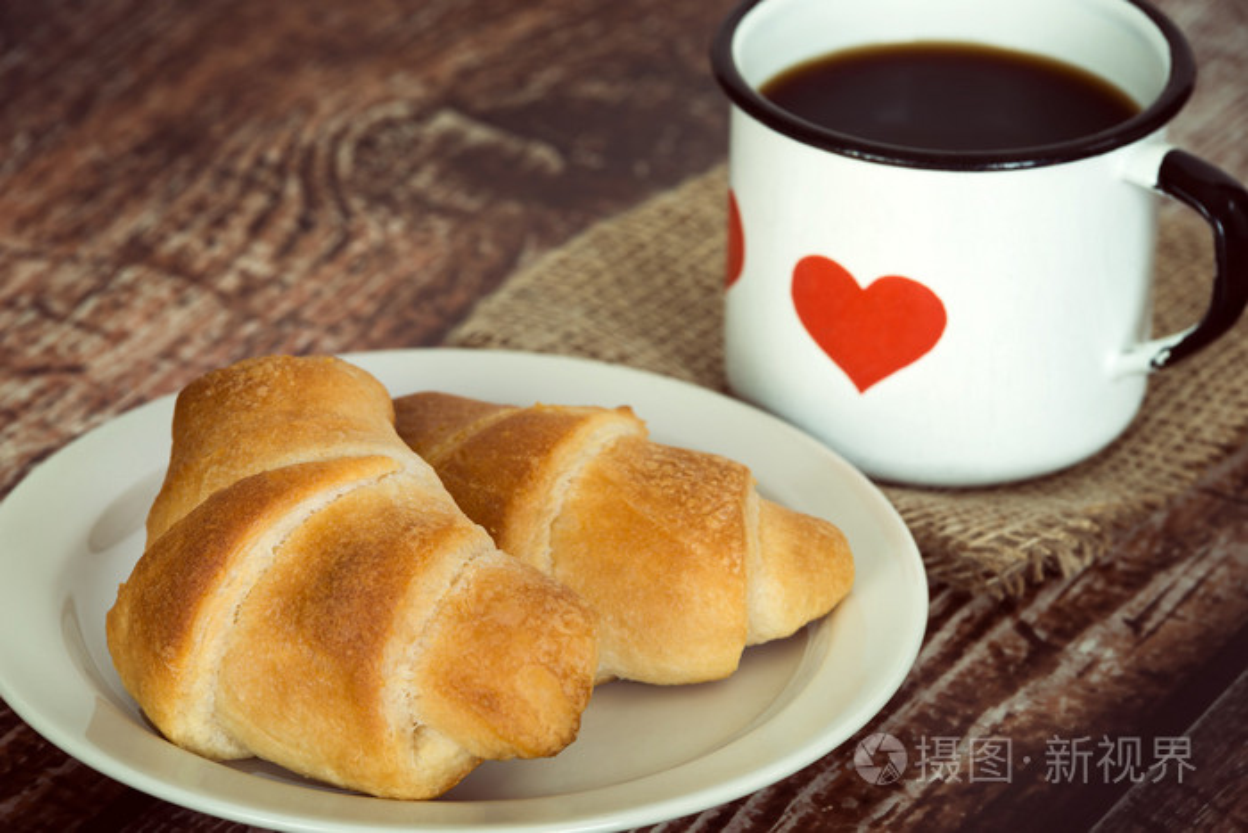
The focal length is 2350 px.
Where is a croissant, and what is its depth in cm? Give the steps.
Location: (337, 596)
Edge pixels: (170, 471), (551, 753)
Size in pixels = sqrt((551 - 170)^2 + (753 - 471)^2) = 474 px
Real size ≈ 7.6 cm
Distance = focal length * real size / size in pixels = 2350 * 7.6 / 474 = 37.7 cm
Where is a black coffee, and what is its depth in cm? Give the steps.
Location: (949, 97)
Edge pixels: (760, 90), (1138, 107)
Size in pixels = sqrt((1138 - 760)^2 + (107 - 90)^2) = 378 px
Real size ≈ 7.6 cm
Distance = focal length * real size / size in pixels = 2350 * 7.6 / 378 = 47.2 cm
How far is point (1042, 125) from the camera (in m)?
0.47
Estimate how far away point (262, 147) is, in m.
0.61
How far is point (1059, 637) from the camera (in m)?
0.44
